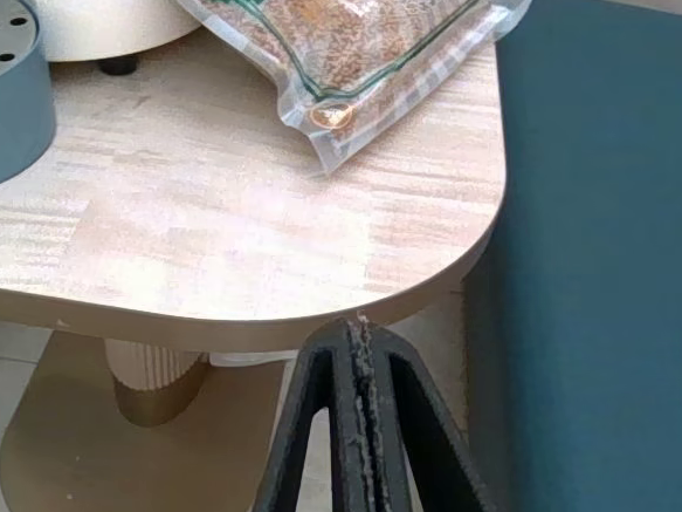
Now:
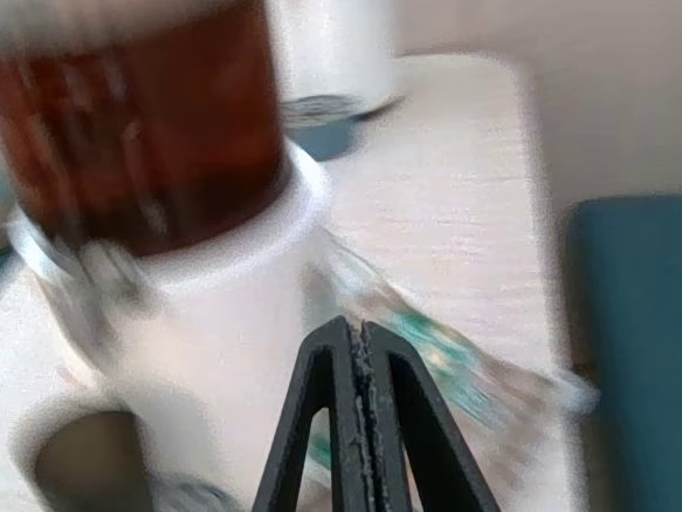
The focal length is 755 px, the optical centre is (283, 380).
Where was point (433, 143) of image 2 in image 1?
out of view
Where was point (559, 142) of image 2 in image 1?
out of view
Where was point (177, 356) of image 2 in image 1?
out of view
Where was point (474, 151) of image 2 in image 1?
out of view
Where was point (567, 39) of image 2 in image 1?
out of view
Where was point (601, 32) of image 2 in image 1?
out of view
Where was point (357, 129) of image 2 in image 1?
out of view
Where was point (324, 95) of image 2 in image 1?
out of view
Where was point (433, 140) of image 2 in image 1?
out of view
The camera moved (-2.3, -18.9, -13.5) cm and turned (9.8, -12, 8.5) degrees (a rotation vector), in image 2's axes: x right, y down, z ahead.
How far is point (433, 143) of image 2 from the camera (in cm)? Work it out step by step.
Match in image 1: out of view, so can't triangulate
Depth ≈ 103.0 cm
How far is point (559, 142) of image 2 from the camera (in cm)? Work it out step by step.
Match in image 1: out of view, so can't triangulate
Depth ≈ 141.1 cm
